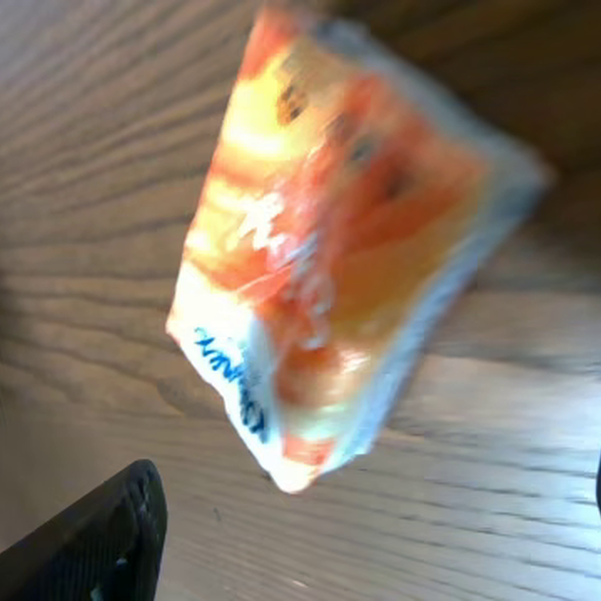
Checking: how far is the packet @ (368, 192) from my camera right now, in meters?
About 0.075 m.

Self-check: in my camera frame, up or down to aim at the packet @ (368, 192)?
The gripper should go up.

